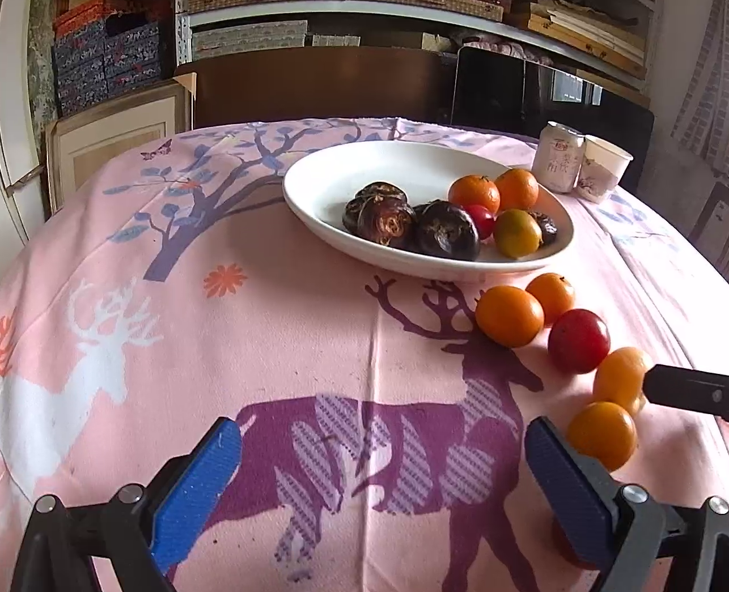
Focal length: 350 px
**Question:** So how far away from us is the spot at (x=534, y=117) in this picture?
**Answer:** Roughly 103.6cm

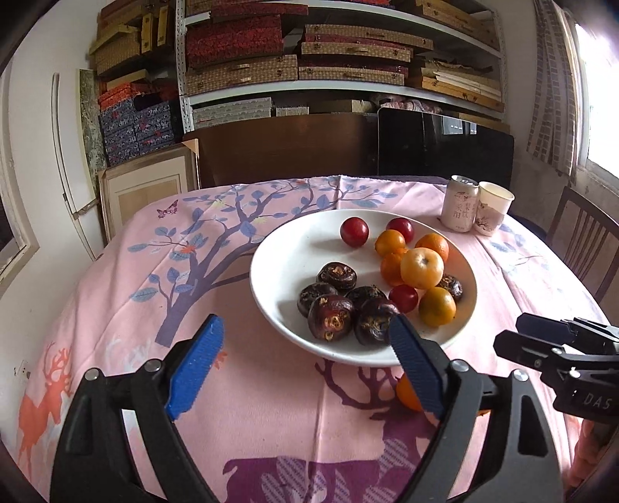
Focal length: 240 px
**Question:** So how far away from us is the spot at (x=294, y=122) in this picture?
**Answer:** Roughly 99.2cm

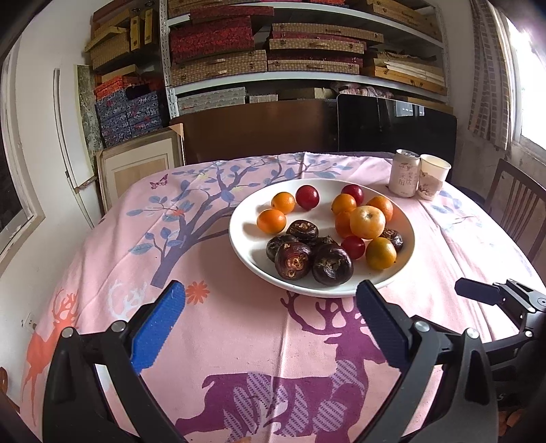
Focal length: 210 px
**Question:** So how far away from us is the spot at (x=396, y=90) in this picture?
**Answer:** Roughly 100.7cm

